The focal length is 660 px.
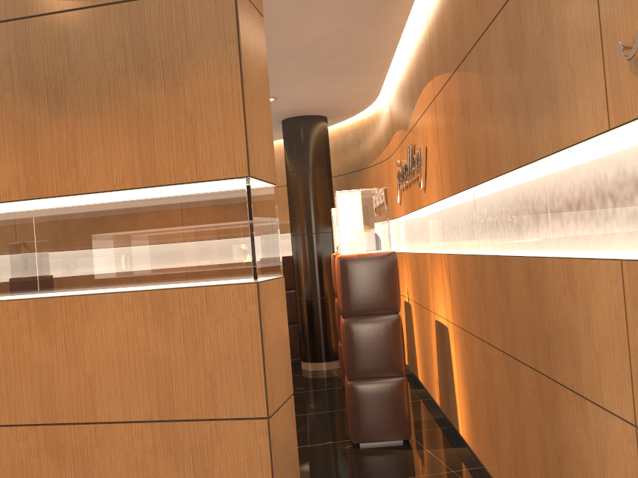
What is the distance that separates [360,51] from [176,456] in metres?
4.33

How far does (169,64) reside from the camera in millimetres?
2560

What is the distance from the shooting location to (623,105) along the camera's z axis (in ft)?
6.36

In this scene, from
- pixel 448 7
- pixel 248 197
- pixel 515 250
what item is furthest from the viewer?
pixel 448 7

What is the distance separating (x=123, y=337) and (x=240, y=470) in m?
0.69

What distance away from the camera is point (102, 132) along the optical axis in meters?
2.61

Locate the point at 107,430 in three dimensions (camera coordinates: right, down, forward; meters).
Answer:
(-0.84, 0.76, 2.61)

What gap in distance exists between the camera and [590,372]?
235 centimetres

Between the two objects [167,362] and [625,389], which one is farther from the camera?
[167,362]

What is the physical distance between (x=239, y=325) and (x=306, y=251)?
6.01 meters

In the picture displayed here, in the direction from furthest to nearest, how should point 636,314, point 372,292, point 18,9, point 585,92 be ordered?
point 372,292 → point 18,9 → point 585,92 → point 636,314

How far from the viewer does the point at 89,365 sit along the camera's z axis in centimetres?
262

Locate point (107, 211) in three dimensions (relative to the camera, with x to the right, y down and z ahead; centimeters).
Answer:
(-84, -11, 261)

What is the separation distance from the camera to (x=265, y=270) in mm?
2613

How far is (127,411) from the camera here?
2590 mm

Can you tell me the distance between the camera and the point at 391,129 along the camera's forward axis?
7599 mm

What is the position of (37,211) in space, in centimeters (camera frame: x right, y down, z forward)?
(-115, -11, 267)

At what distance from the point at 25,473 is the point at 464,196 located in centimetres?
285

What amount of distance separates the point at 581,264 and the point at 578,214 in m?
0.18

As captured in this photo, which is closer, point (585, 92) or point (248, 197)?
point (585, 92)

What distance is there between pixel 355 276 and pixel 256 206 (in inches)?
103

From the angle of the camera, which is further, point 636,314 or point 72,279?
point 72,279

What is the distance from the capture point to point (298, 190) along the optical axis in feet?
28.1
